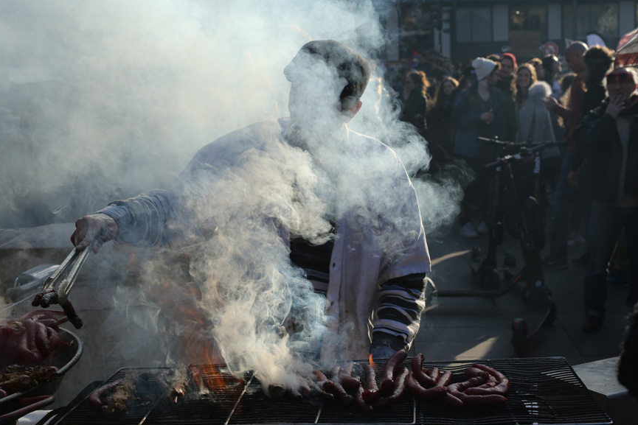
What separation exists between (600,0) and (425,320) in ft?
102

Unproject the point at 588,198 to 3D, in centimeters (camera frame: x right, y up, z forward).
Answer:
(333, 17, 685)

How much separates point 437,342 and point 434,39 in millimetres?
23019

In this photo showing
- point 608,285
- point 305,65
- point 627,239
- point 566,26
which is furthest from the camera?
point 566,26

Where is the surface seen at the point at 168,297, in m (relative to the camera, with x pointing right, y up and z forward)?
(-1.07, -0.61, 3.90)

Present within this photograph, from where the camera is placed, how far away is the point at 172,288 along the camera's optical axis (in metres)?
3.90

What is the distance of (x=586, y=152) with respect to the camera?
17.8 feet

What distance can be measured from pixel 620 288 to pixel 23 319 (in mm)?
6421

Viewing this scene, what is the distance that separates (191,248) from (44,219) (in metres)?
4.90

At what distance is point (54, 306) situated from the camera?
4146mm

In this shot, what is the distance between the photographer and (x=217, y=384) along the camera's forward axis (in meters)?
2.36

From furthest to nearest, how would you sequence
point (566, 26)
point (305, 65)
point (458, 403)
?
point (566, 26) → point (305, 65) → point (458, 403)

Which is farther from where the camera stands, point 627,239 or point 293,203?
point 627,239

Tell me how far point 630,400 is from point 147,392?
2.35m

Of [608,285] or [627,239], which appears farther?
[608,285]

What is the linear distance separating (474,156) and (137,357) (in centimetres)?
595

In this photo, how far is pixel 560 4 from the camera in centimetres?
2963

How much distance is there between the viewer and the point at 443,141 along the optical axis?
9329 millimetres

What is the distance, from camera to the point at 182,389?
2279 mm

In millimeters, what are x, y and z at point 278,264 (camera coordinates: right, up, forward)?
(-201, -256, 2727)

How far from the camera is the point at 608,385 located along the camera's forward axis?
2.91 meters

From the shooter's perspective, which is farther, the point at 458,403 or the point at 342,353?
the point at 342,353

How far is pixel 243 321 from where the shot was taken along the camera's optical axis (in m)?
2.61
